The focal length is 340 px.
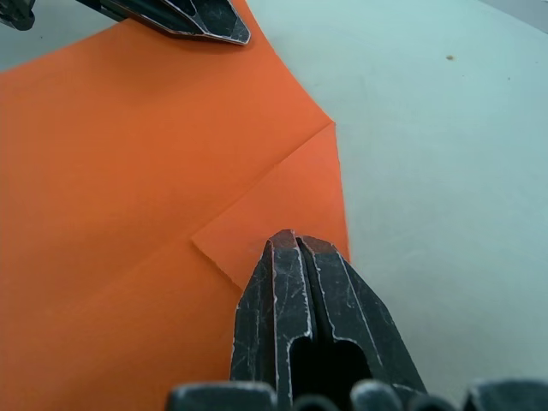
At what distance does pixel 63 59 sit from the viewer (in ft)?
0.415

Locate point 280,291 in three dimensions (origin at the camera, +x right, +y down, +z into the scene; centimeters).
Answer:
(0.1, 1.7, 6.6)

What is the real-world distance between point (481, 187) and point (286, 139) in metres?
0.073

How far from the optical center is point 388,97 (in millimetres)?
138

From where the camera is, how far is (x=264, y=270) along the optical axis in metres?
0.073

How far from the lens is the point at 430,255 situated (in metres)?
0.111

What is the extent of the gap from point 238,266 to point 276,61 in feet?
0.301

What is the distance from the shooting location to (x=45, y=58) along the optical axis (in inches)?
4.91

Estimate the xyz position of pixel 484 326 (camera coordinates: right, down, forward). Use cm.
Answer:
(6.2, 3.7, 9.8)

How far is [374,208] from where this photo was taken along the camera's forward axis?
119 millimetres

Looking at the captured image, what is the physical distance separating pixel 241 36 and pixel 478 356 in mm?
138

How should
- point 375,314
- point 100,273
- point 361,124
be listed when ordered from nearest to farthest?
point 375,314
point 100,273
point 361,124

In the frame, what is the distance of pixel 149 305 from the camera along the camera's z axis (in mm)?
94

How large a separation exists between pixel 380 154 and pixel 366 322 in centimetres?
8.2

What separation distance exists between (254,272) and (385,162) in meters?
0.078

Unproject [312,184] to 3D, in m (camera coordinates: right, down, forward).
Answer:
(0.014, -0.007, 0.122)

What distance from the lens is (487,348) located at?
0.310 ft

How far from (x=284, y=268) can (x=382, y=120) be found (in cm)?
8.9

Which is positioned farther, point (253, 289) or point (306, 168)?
point (306, 168)

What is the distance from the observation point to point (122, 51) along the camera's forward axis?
132 mm

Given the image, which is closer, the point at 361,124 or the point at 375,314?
the point at 375,314

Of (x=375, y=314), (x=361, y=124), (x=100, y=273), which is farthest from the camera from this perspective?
(x=361, y=124)

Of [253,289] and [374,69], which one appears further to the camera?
[374,69]
